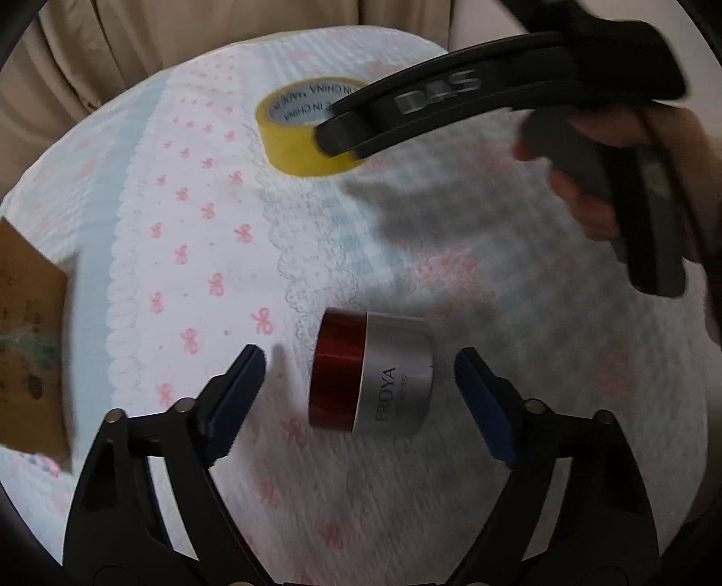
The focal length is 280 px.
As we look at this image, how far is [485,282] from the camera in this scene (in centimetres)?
14.1

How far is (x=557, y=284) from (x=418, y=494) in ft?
0.461

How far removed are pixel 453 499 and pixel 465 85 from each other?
0.156m

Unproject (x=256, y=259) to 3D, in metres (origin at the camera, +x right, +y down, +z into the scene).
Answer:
(-0.057, -0.012, 0.145)

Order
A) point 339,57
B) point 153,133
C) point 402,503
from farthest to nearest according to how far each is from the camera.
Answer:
point 339,57, point 153,133, point 402,503

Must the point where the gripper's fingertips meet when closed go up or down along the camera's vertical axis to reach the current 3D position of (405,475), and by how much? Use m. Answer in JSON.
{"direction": "down", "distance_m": 0.049}

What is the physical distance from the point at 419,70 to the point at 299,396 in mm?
131

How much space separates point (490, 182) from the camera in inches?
6.89

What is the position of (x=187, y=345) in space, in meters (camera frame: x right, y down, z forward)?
(-0.090, 0.034, 0.121)

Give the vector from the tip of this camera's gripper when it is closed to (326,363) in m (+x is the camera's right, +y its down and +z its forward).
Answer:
(-0.011, -0.008, -0.044)

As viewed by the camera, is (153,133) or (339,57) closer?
(153,133)

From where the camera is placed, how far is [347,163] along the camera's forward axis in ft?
0.569

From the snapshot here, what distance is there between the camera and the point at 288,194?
167 mm

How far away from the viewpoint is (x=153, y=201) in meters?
0.168

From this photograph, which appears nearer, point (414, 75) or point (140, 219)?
point (414, 75)

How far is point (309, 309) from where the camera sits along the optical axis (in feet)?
0.433

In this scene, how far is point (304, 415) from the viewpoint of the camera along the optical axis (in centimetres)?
10.9

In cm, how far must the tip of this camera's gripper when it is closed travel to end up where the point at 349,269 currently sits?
4.3

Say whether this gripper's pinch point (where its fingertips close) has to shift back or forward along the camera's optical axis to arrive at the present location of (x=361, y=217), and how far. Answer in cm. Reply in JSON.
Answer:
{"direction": "forward", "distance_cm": 2.8}

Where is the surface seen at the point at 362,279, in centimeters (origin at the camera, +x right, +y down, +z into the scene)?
(0.1, -0.1, 14.0)

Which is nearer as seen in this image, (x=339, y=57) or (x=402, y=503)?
(x=402, y=503)

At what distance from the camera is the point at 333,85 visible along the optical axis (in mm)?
185

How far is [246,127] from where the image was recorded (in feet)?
0.678

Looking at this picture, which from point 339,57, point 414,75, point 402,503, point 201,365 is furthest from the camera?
point 339,57

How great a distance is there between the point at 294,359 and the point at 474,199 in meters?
0.146

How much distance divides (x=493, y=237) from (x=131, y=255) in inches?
9.55

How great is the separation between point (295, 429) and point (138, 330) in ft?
0.359
